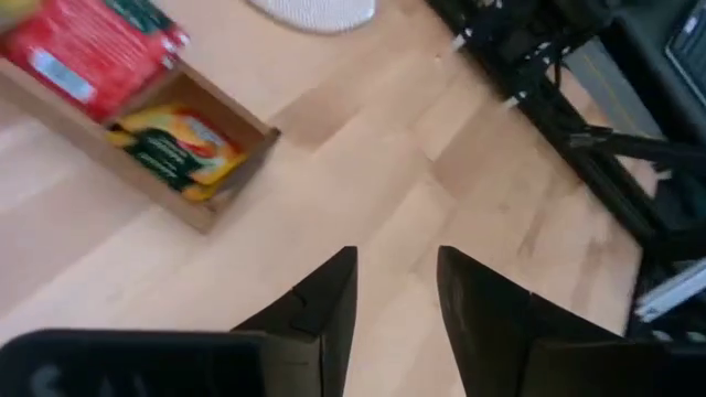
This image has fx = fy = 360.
**Question:** Estimate how far the red sachet seen at (95, 50) sits to the left or right of the gripper tips. No need to be exact. Don't use digits.
**Answer:** Seventeen centimetres to the left

**Question:** Tell me whether the jaws would still fall short of the red sachet seen at (95, 50) once pushed 9.2 centimetres along their axis. Write 1 for yes and 0 for no.
**Answer:** 1

**Question:** How far do you have to raise or lower the gripper, in its own frame, to point straight at the red sachet seen at (95, 50)? No need to be exact. Don't use digits.
**Answer:** Seven centimetres up

